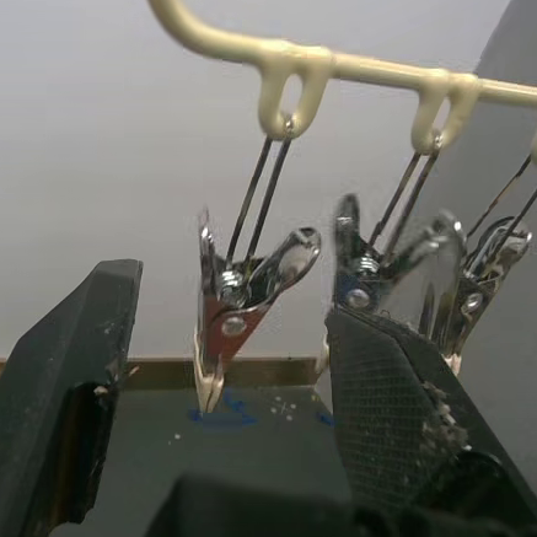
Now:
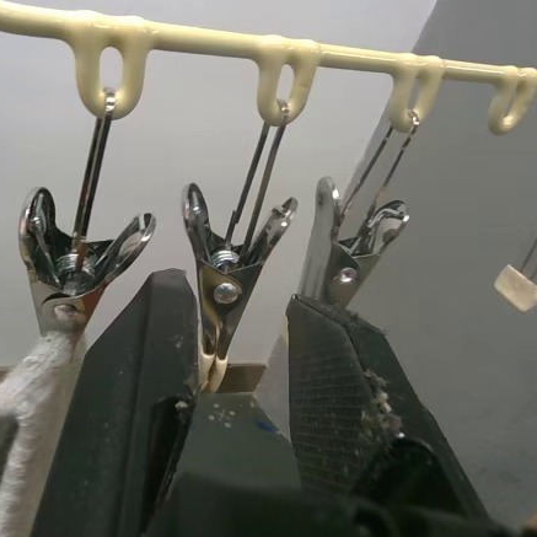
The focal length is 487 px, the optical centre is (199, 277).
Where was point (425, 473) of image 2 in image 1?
on the gripper
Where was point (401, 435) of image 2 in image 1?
on the gripper
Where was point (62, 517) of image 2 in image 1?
on the gripper
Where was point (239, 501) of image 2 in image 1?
on the gripper
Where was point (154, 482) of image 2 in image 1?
on the gripper
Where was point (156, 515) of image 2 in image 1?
on the gripper
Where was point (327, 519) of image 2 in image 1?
on the gripper
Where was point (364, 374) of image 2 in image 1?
on the gripper
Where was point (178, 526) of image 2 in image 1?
on the gripper
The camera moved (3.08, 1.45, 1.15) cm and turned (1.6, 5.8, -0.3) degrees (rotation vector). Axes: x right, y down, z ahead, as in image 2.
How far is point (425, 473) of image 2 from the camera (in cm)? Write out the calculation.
Same point in image 1: it moves with the camera, so can't triangulate
Estimated depth ≈ 6.2 cm
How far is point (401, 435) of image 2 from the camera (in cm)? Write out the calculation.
Same point in image 1: it moves with the camera, so can't triangulate
Estimated depth ≈ 6.3 cm
